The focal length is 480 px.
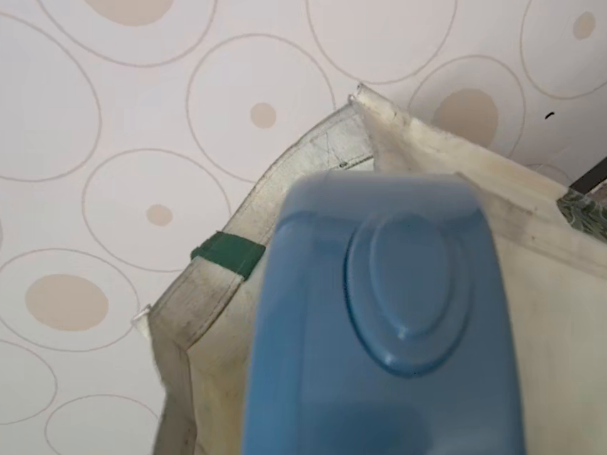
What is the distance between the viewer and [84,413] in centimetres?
49.7

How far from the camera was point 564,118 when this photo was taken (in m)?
0.376

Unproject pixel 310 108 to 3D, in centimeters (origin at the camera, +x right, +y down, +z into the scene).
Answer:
(0.9, -8.1, 36.1)

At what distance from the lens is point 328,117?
0.365 metres

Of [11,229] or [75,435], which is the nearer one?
[11,229]

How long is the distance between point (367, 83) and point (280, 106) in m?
0.065

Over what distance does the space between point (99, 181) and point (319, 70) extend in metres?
0.176

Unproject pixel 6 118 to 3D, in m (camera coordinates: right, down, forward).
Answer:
(-0.186, -0.064, 0.351)

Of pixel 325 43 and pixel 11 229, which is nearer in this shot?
pixel 325 43

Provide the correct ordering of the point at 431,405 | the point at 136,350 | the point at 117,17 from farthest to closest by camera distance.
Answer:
the point at 136,350, the point at 117,17, the point at 431,405

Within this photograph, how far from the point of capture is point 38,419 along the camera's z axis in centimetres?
49.4

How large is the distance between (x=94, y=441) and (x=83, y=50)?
1.196 ft

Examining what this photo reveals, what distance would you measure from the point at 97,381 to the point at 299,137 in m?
0.292

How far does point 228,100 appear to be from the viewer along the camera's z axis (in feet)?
1.163

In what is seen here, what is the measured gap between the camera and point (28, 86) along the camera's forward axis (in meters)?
0.341

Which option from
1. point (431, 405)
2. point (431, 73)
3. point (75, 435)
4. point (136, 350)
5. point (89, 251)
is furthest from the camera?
point (75, 435)

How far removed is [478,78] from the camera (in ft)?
1.168

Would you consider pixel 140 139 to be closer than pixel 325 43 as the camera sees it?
No

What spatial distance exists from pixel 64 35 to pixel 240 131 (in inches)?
4.51

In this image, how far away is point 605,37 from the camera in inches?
13.53

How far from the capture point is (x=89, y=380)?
47.6cm

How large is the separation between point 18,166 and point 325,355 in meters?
0.356

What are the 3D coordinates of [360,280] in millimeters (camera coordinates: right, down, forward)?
(9, 8, 75)
